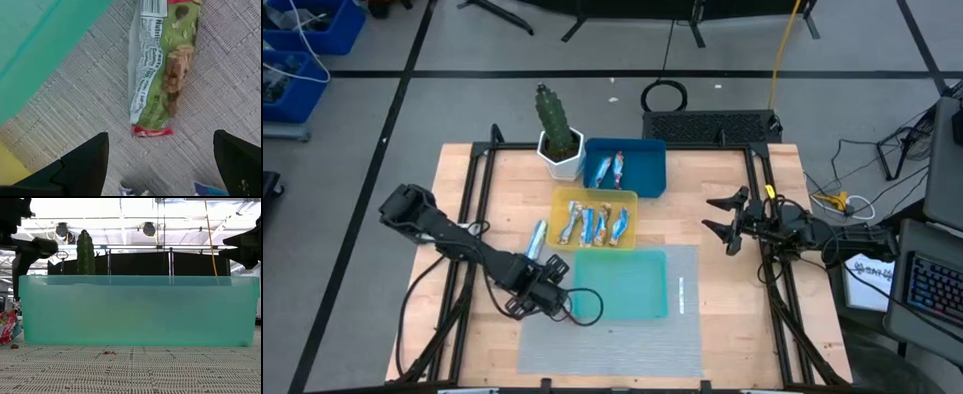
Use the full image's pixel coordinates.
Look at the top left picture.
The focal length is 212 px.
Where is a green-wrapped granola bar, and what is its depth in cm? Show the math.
Location: (161, 66)
Endpoints: (129, 53), (191, 62)
Span in the image = sqrt((191 - 129)^2 + (62 - 53)^2) = 63 px
Actual span ≈ 4.0 cm
Depth = focal length * actual span / span in the image = 212 * 4.0 / 63 = 13.5 cm
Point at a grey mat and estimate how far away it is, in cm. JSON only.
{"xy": [256, 53], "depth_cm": 13.4}
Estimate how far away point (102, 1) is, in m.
0.14
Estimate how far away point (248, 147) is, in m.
0.08
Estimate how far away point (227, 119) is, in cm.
14.9
